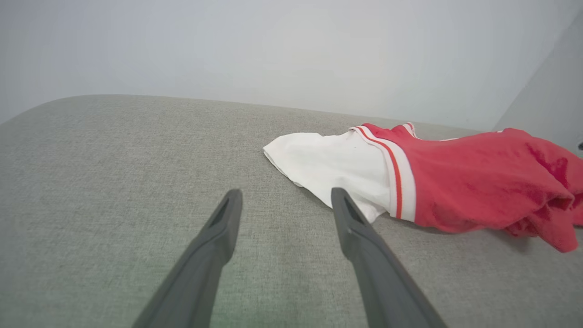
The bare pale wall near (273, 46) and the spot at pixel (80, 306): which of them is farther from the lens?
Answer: bare pale wall near (273, 46)
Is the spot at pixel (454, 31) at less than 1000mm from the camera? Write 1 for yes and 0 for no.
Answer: 1
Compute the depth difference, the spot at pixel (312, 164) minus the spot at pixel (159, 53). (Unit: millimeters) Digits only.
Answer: -220
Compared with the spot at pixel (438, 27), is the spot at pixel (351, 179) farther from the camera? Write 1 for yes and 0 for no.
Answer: 0
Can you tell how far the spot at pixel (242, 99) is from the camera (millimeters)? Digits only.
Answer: 509
